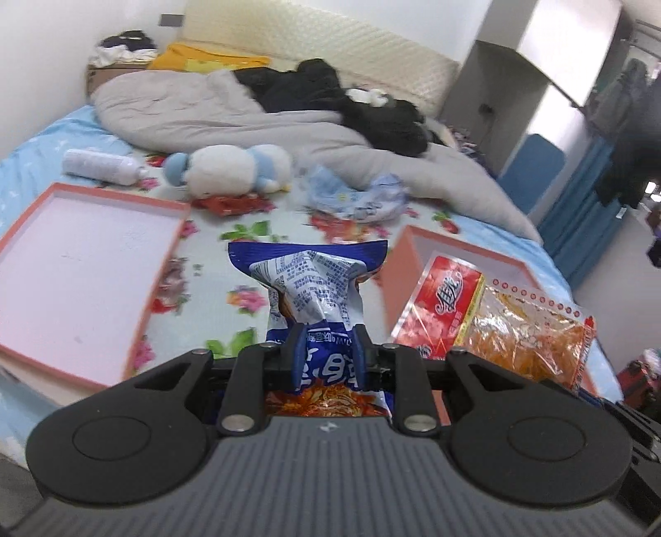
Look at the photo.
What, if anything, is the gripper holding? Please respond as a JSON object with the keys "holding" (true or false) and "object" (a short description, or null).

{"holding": true, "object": "blue snack bag"}

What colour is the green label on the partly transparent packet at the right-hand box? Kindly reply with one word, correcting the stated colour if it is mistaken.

Red

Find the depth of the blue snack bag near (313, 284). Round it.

Approx. 0.16 metres

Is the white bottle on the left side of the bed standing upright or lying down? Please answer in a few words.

Lying on its side

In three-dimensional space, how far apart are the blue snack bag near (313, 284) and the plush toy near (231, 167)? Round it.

Approx. 0.43 metres

